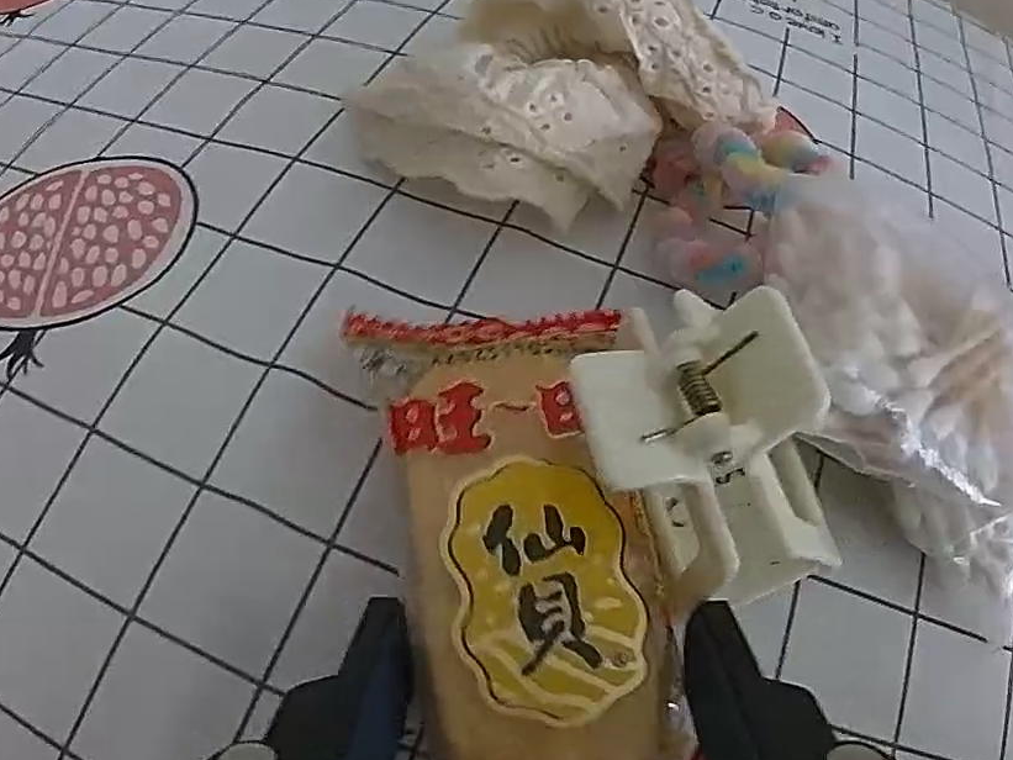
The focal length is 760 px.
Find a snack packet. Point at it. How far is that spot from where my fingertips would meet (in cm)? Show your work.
Where the fingertips would meet: at (541, 625), depth ≈ 13.1 cm
Snack packet: at (548, 650), depth ≈ 10.3 cm
Ahead = object depth - fingertip depth = 10.3 - 13.1 = -2.8 cm
Right of the fingertips ≈ 0.1 cm
Down from the fingertips ≈ -0.4 cm
Total distance = sqrt(ahead^2 + right^2 + down^2) = sqrt((-2.8)^2 + 0.1^2 + (-0.4)^2) = 2.8 cm
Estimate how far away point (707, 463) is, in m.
0.107
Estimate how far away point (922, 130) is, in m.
0.236
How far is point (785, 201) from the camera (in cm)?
14.3
